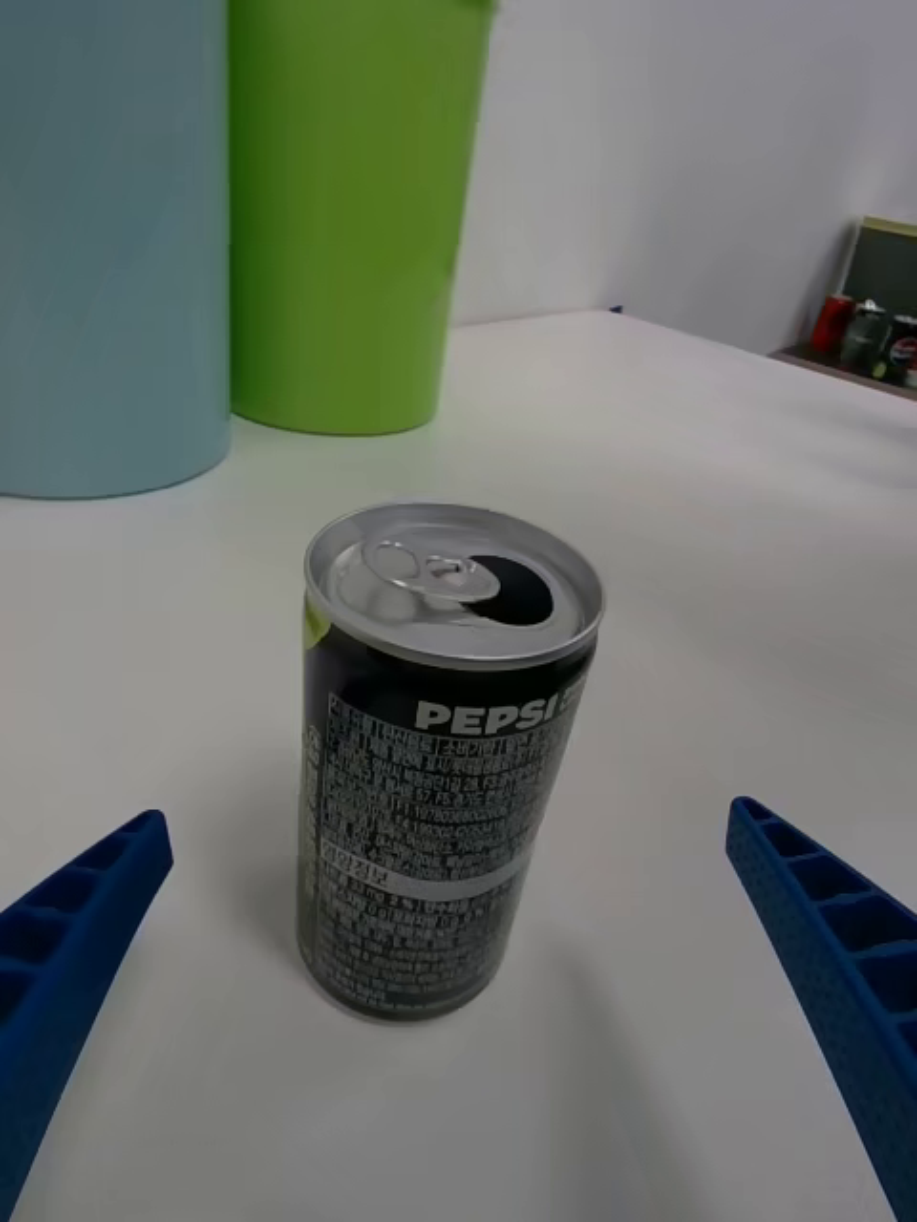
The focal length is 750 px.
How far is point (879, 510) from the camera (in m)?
0.468
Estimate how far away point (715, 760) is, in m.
0.252
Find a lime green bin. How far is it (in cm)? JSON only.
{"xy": [352, 159], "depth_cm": 37.2}
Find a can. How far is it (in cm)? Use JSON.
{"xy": [444, 690], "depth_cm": 11.4}
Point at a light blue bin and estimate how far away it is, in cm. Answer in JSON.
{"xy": [115, 319], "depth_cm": 31.6}
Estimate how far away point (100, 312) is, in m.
0.312
